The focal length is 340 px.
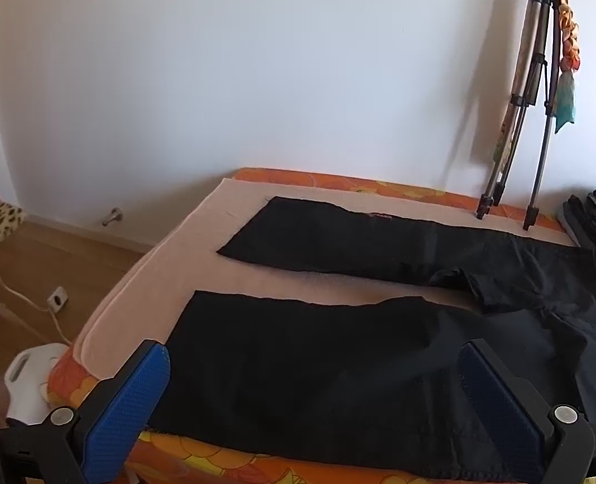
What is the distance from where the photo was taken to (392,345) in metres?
0.34

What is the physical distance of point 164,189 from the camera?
937 mm

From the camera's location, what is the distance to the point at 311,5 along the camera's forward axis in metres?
0.57

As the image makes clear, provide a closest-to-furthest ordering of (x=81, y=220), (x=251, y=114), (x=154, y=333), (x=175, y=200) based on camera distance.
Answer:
1. (x=154, y=333)
2. (x=251, y=114)
3. (x=175, y=200)
4. (x=81, y=220)

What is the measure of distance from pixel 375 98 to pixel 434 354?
0.52 m

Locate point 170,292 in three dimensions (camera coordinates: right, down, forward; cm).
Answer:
(-17.3, 6.8, 44.2)

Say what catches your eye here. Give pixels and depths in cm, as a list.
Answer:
- white jug [36,373]: 42.6 cm

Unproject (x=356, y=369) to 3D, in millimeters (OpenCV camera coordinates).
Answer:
(57, 126, 323)

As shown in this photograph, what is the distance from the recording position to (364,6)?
54.7 centimetres

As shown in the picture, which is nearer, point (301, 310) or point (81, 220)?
point (301, 310)

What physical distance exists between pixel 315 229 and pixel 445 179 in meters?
0.35

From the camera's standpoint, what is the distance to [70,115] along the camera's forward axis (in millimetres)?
890

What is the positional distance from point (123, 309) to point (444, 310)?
400mm

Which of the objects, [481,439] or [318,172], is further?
[318,172]

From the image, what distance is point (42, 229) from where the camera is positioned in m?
1.21

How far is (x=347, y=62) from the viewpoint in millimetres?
622

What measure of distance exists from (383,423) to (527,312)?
0.25 metres

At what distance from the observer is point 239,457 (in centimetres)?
25.8
